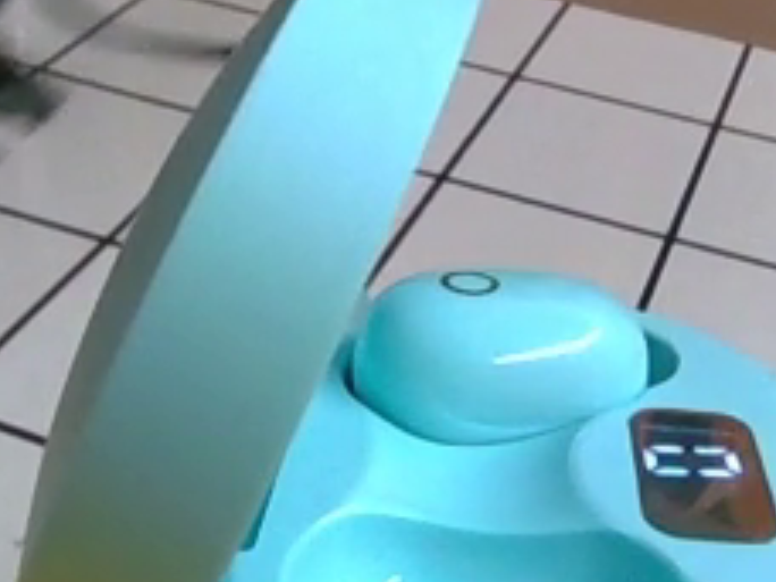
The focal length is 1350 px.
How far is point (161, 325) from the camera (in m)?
0.06
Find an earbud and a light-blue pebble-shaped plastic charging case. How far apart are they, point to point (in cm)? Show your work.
Earbud: at (461, 355), depth ≈ 8.5 cm
Light-blue pebble-shaped plastic charging case: at (508, 563), depth ≈ 7.5 cm
Gap in the image plane ≈ 1.0 cm
Depth gap = 8.5 - 7.5 = 1.0 cm
Straight-line distance = sqrt(gap in the image plane^2 + depth gap^2) = sqrt(1.0^2 + 1.0^2) = 1.4 cm
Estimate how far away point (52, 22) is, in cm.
65.7
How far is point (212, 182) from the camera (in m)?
0.06
